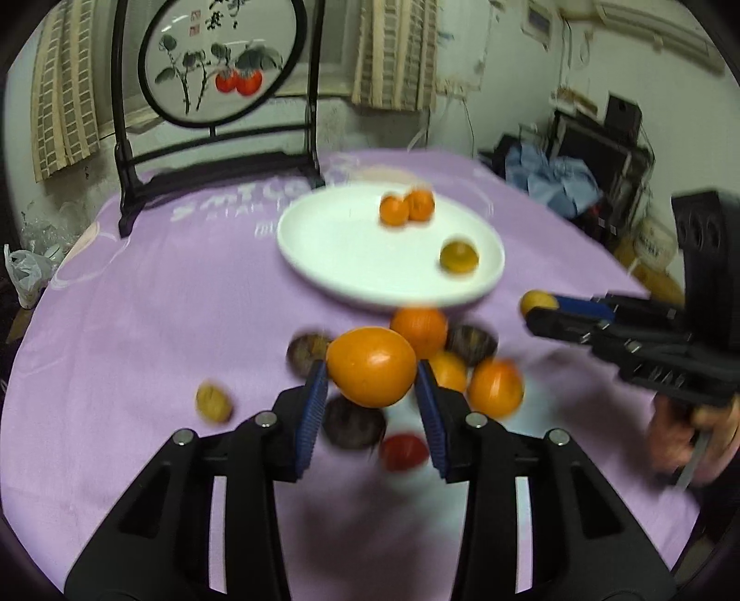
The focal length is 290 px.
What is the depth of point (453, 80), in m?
0.982
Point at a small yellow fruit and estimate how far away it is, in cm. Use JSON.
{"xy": [213, 402], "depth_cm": 15.0}
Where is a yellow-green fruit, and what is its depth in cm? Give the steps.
Position in the image: (458, 257)
Opposite edges: (459, 239), (459, 275)
Span in pixels = 275 − 239 = 36 px
Physical span ≈ 3.7 cm
Depth = focal length × physical span ÷ span in pixels = 290 × 3.7 ÷ 36 = 29.8 cm
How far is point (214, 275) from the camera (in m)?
0.265
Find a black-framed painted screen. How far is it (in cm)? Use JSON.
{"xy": [213, 83], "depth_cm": 29.9}
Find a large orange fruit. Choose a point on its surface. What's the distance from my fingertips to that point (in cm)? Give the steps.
Where the fingertips would meet: at (369, 367), depth ≈ 13.1 cm
Large orange fruit: at (371, 372), depth ≈ 10.5 cm
Ahead = object depth − fingertip depth = 10.5 − 13.1 = -2.6 cm
Right of the fingertips ≈ 0.1 cm
Down from the fingertips ≈ -0.5 cm
Distance = √(ahead² + right² + down²) = √((-2.6)² + 0.1² + (-0.5)²) = 2.6 cm
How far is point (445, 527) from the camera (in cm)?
12.2
